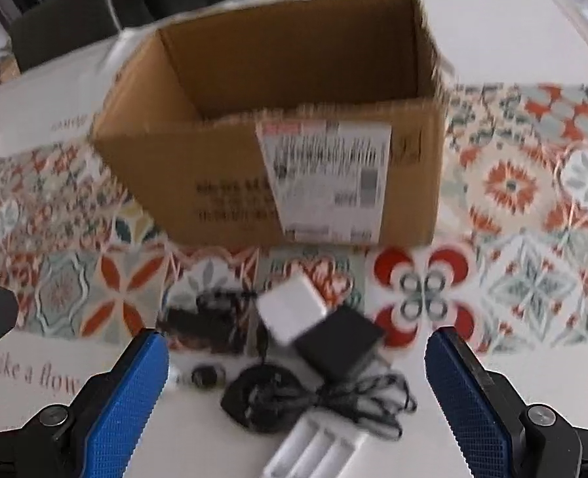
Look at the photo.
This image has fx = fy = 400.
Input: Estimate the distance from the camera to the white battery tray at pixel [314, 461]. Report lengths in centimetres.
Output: 25.3 cm
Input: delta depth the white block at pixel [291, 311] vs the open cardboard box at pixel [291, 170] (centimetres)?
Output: 4.9 cm
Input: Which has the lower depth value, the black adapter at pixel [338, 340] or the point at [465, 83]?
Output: The black adapter at pixel [338, 340]
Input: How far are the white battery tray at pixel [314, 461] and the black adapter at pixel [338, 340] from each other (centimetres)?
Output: 9.0 cm
